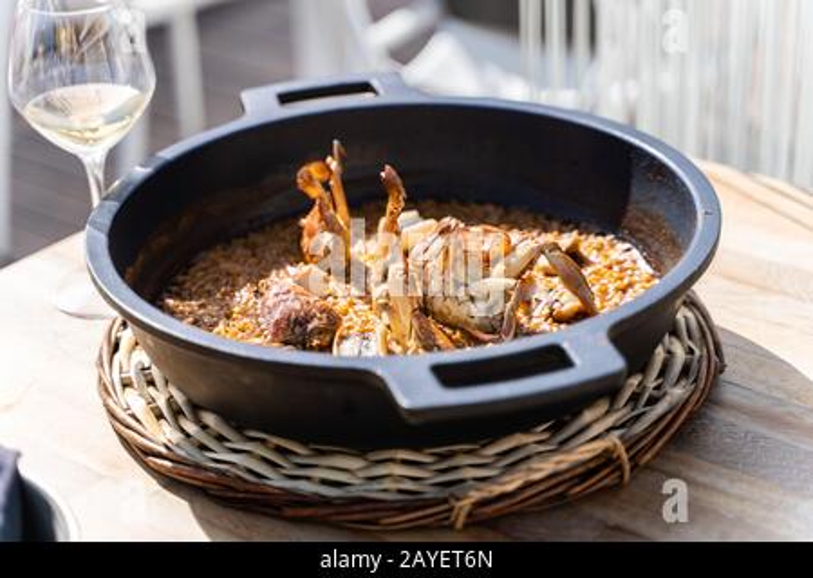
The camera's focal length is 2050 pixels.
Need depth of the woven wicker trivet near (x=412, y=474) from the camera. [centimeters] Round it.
around 93 centimeters
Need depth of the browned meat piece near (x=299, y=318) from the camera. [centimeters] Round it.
around 99 centimeters
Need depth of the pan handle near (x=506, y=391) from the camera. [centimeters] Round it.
around 86 centimeters
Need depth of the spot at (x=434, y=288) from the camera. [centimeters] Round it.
around 99 centimeters
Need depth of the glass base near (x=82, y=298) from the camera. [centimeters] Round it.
around 112 centimeters
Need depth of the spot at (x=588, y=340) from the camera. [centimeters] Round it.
around 89 centimeters
